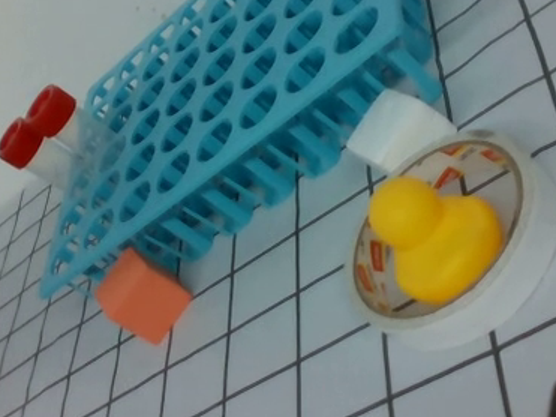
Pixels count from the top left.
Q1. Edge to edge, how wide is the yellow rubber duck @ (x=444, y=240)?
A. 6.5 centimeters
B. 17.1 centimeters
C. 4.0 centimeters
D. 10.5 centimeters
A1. C

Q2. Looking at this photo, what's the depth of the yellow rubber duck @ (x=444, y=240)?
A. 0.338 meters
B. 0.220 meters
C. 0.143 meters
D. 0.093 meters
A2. A

